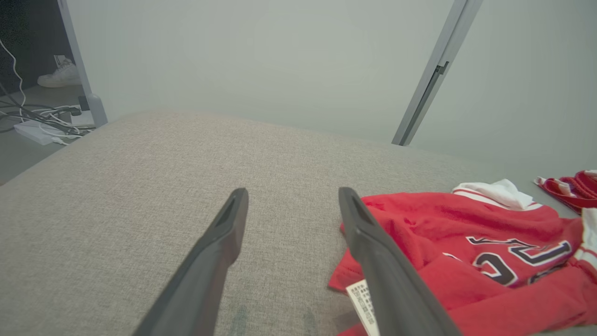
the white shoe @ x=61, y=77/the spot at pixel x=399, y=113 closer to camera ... the spot at pixel x=399, y=113
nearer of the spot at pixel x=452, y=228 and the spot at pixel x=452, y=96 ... the spot at pixel x=452, y=228
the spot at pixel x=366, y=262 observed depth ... 7.4 cm
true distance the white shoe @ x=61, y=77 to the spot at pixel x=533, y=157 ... 229.2 cm
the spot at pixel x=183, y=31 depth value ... 57.8 cm
